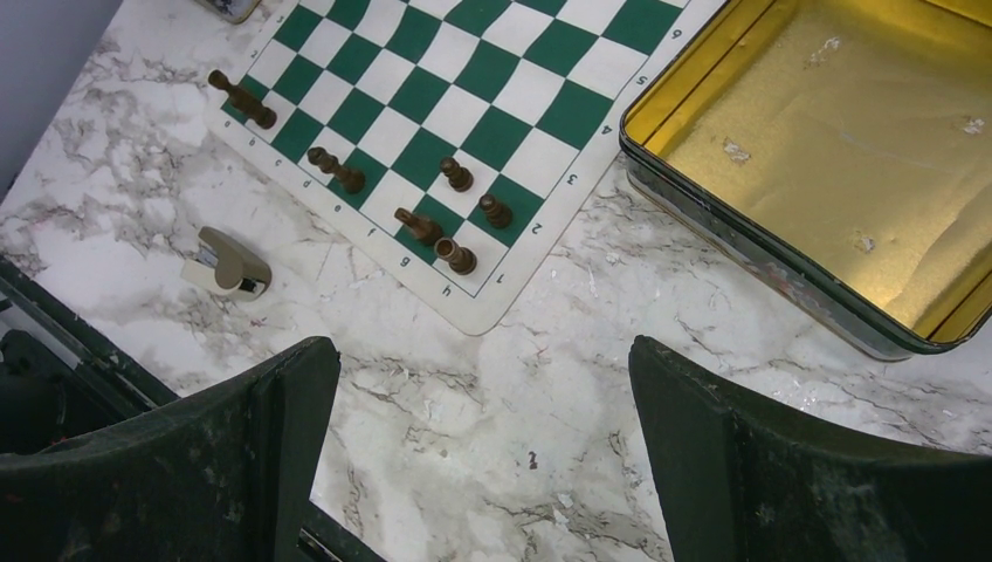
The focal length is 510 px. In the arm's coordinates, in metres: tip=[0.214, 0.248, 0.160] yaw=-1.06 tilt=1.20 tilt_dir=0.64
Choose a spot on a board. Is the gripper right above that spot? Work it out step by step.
Board: at (419, 96)
Where the gripper would land: (574, 394)
Offset right in the picture ≈ -0.099 m
Offset up in the picture ≈ 0.212 m
Picture right, in the arm's axes = (cos(yaw), sin(yaw)) = (cos(-1.06), sin(-1.06)) = (0.489, -0.872)
Picture up, in the arm's axes = (-sin(yaw), cos(yaw)) = (0.872, 0.489)
Move = offset right × picture right + offset up × picture up = -0.099 × (0.489, -0.872) + 0.212 × (0.872, 0.489) = (0.136, 0.190) m
Target = tip + move = (0.214, 0.248) + (0.136, 0.190) = (0.350, 0.438) m
Length of the move = √(0.136² + 0.190²) = 0.234 m
Lined up (within 0.02 m)? 0.234 ≥ 0.02, so no
